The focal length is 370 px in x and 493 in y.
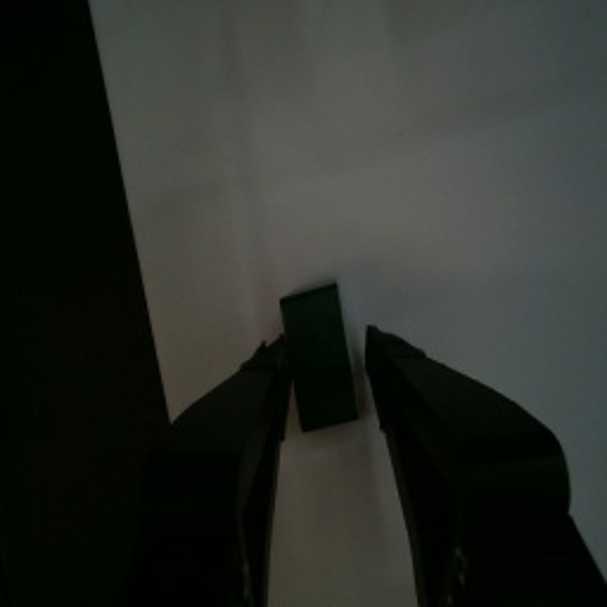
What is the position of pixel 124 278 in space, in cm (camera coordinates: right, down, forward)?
(-8.7, -0.9, 17.8)

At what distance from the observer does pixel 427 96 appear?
164 millimetres

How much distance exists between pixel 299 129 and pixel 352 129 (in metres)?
0.024

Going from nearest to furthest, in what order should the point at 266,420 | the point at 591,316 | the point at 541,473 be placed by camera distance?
the point at 541,473, the point at 266,420, the point at 591,316

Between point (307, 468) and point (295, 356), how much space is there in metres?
0.053

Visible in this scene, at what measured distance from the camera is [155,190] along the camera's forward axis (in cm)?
17.4

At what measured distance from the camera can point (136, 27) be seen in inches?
6.71

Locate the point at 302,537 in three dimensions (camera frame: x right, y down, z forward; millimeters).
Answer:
(-2, 82, 173)

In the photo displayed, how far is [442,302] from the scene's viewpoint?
168 mm

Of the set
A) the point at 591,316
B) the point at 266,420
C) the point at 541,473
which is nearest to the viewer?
the point at 541,473

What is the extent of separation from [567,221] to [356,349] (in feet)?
0.336

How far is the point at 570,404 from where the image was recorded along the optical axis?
6.56 inches

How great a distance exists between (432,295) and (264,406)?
0.103m

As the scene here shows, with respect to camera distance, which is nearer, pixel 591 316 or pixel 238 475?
pixel 238 475

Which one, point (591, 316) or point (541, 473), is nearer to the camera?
point (541, 473)

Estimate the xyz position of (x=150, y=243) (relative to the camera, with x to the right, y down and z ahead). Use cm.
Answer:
(-7.4, -2.2, 17.5)

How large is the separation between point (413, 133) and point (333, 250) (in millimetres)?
53

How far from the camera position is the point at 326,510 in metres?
0.172

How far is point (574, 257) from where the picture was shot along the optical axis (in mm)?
163

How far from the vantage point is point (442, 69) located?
162mm

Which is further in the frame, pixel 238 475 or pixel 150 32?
pixel 150 32

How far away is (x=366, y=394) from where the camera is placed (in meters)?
0.165

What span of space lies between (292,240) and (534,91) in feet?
0.381
